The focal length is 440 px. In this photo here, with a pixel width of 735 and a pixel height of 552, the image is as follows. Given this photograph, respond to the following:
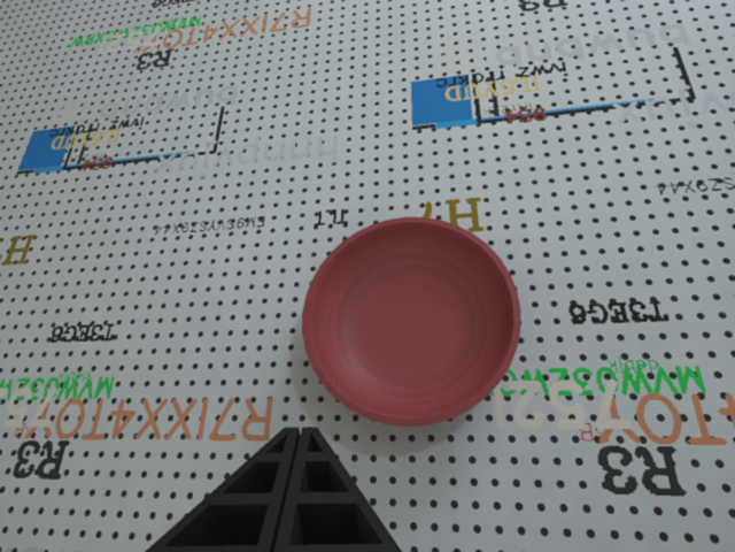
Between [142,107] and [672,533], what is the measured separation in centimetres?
38.8

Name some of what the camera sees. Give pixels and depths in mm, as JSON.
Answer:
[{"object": "bowl", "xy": [411, 321], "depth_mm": 216}]

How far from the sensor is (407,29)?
303 mm

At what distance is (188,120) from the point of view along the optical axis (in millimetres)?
306

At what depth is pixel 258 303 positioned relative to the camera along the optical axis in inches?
9.46

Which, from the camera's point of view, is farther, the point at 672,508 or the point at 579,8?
the point at 579,8

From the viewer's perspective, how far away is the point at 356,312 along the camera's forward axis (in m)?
0.22

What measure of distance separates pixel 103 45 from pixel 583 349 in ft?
1.36

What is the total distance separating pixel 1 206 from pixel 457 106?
317 millimetres

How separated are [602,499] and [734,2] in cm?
29.4

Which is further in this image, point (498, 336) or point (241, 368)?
point (241, 368)

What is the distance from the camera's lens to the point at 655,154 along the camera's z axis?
23.3cm

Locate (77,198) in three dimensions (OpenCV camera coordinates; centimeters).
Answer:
(-19.5, -5.2, 29.6)

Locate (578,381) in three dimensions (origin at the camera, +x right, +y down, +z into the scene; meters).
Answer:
(0.094, 0.047, 0.196)

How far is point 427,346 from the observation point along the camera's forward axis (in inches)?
8.27

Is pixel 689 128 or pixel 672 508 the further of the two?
pixel 689 128

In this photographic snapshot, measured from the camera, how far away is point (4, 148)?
0.33 metres

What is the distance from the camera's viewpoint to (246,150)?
0.938 feet
